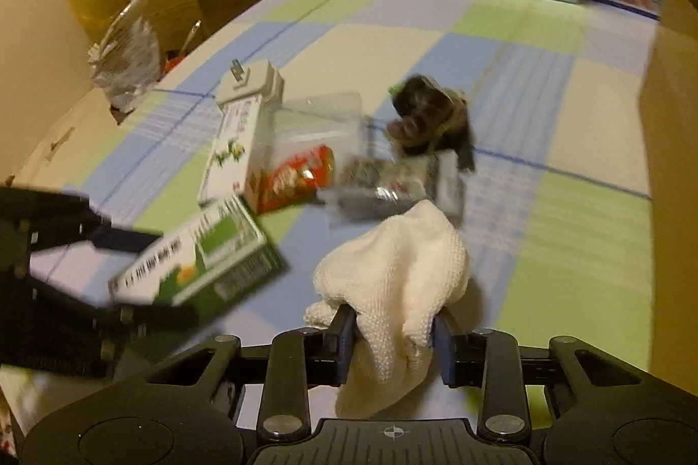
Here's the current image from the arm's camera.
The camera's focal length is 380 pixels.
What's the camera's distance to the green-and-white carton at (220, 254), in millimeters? Roughly 209 mm
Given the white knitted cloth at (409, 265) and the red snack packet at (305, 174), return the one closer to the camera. The white knitted cloth
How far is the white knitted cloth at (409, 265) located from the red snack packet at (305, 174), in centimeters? Roughly 13.6 cm
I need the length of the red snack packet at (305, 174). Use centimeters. Roughly 6.1 cm
